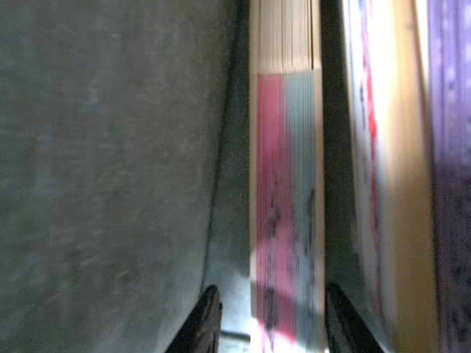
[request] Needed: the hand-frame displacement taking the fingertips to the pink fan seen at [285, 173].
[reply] Right 0.7cm / up 4.0cm / forward 1.6cm.
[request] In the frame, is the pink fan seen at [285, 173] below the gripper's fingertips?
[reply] No.
